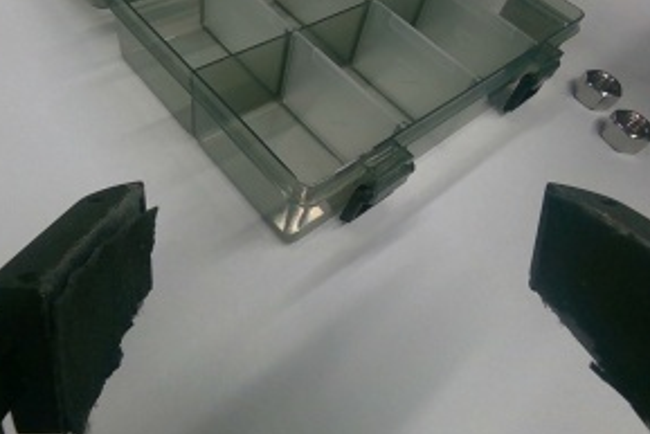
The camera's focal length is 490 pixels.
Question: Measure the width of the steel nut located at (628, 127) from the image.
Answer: I'd put it at 22 millimetres.

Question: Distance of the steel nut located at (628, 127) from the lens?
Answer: It's about 251 millimetres away.

